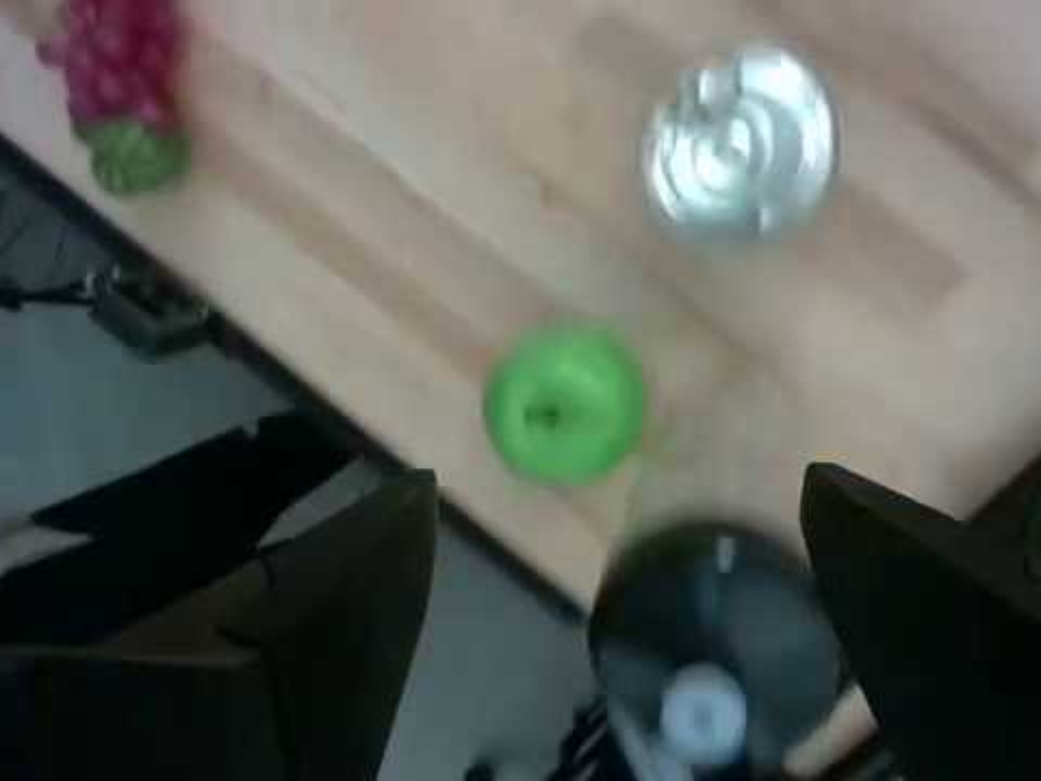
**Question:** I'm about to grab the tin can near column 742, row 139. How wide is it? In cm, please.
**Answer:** 8.1 centimeters

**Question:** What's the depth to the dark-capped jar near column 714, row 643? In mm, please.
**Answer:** 176 millimeters

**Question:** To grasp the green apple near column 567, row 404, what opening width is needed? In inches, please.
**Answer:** 3.0 inches

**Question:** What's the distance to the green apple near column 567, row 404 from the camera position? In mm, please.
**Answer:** 320 millimeters

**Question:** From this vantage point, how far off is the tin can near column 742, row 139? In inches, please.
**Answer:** 11.7 inches

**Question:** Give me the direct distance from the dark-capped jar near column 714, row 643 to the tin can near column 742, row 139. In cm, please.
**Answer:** 21.0 centimeters

